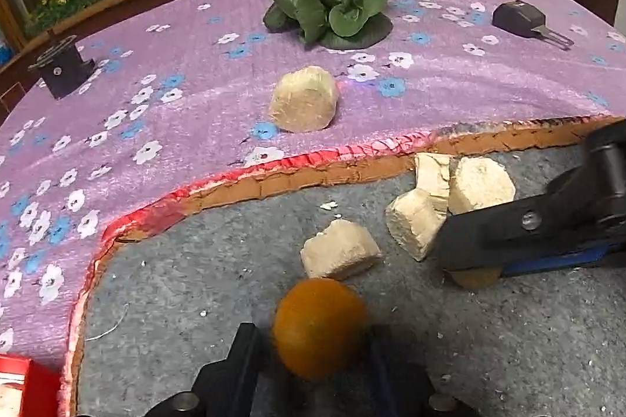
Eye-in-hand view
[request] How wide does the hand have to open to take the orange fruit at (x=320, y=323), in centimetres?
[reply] 2.9cm.
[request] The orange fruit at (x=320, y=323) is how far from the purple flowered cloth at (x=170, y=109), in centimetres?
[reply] 23.0cm.
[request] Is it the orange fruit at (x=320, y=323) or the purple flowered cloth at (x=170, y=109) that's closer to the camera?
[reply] The orange fruit.
